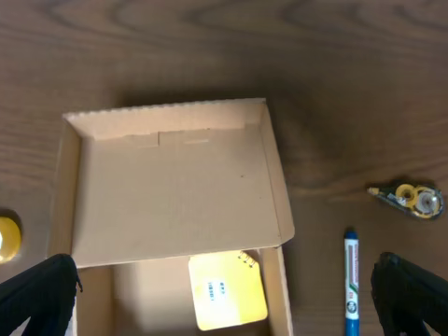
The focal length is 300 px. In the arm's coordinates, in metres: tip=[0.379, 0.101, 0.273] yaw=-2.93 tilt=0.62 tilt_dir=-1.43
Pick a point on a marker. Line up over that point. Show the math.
Marker: at (352, 312)
Spot straight below the gripper: (212, 242)
Offset right in the picture: about 0.168 m
Offset up in the picture: about -0.084 m
Picture right, in the arm's axes = (cos(yaw), sin(yaw)) = (cos(-2.93), sin(-2.93)) = (-0.978, -0.210)
Picture up, in the arm's axes = (-sin(yaw), cos(yaw)) = (0.210, -0.978)
Move = offset right * picture right + offset up * picture up = 0.168 * (-0.978, -0.210) + (-0.084) * (0.210, -0.978) = (-0.182, 0.047) m
New position = tip + move = (0.379, 0.101) + (-0.182, 0.047) = (0.197, 0.148) m
Length of the move = sqrt((-0.182)^2 + 0.047^2) = 0.188 m
Lined up to begin with (within 0.02 m)? 0.188 >= 0.02, so no
